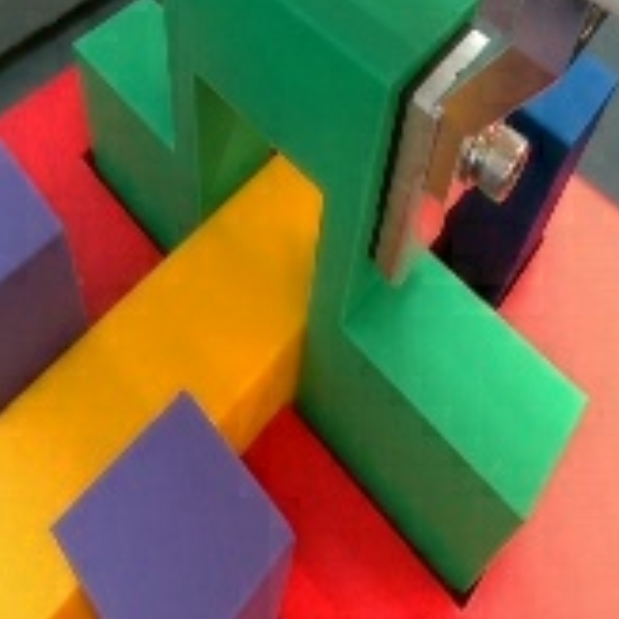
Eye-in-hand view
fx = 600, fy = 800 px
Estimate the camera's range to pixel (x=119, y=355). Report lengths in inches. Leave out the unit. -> 5.6
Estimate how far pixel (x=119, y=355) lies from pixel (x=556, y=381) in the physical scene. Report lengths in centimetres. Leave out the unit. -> 10.4
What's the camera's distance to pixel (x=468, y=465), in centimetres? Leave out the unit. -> 13.3
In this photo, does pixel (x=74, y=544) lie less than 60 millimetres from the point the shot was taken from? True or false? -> False.
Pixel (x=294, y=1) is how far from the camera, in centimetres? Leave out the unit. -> 10.8
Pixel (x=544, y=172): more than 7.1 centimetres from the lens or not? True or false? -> True.
